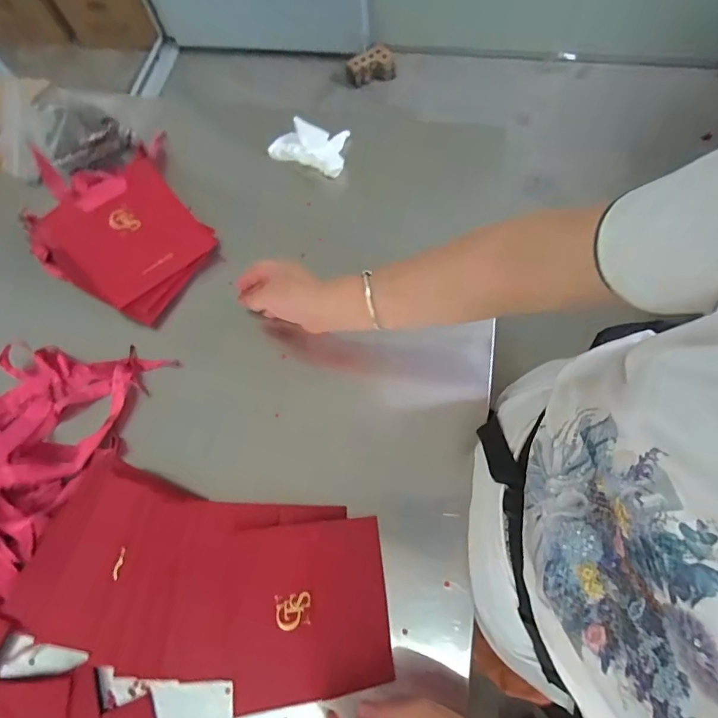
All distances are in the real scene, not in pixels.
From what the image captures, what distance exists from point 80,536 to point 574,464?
1.436ft

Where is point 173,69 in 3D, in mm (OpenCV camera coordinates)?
(-779, -1217, 1905)

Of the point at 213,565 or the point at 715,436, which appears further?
the point at 213,565

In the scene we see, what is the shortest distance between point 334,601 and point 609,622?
23.4 cm

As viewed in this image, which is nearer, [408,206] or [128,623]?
[128,623]

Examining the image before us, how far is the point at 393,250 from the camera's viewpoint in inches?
31.97

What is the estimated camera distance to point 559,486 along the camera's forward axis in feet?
1.010

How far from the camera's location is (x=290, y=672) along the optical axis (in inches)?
14.91

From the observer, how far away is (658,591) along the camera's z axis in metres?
0.214

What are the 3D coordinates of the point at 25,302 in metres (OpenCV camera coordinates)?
(-0.625, -0.107, 0.849)

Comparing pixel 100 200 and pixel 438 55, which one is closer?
pixel 100 200

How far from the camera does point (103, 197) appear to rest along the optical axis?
55.2 cm

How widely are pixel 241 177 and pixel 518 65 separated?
1.579 metres

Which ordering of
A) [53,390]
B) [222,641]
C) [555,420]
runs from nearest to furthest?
[555,420]
[222,641]
[53,390]

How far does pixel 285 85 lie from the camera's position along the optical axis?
5.952 ft

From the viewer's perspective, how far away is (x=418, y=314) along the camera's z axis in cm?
42.3

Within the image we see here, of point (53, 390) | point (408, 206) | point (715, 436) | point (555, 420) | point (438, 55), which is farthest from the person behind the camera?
point (438, 55)

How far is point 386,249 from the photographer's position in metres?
0.812

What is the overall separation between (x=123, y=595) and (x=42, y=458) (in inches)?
7.46

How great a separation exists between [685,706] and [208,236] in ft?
1.928

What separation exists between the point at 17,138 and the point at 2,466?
39.6 centimetres

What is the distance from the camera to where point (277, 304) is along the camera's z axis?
1.539 ft

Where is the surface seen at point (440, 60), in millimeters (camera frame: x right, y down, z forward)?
(328, -1196, 1816)
